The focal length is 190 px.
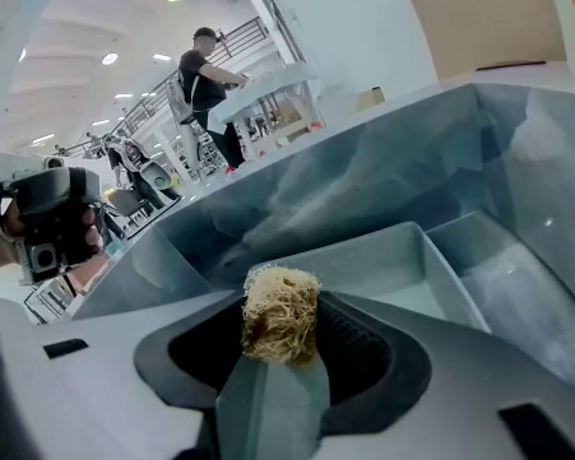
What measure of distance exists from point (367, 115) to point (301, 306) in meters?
0.147

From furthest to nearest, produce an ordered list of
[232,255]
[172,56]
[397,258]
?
[172,56] → [232,255] → [397,258]

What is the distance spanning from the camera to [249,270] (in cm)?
21.9

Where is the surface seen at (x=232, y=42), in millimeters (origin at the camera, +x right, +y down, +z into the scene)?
(-1636, -5380, 3908)

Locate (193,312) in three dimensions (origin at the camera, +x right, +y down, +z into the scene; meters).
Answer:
(-0.038, 0.035, 0.073)

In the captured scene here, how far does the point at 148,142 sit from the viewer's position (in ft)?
15.502

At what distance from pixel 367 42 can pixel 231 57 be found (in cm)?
607.3

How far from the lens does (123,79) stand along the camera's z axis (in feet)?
11.927

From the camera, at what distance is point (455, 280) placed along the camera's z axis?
97 mm

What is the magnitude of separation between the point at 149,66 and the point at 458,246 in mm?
7213

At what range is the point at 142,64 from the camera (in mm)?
3501

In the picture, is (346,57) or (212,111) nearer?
(346,57)

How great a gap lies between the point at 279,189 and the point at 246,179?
0.029 m

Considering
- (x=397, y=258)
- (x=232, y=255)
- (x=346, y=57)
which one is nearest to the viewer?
(x=397, y=258)

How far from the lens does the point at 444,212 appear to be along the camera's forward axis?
0.163 meters

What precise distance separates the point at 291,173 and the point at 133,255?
0.165m

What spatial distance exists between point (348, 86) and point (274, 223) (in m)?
1.032

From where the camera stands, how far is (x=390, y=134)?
0.124m

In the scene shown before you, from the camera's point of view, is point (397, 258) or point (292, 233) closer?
point (397, 258)

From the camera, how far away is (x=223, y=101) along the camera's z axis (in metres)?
0.874

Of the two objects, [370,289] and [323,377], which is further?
[370,289]

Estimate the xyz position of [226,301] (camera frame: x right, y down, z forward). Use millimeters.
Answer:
(-28, 34, 87)

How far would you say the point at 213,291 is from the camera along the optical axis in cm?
24.0
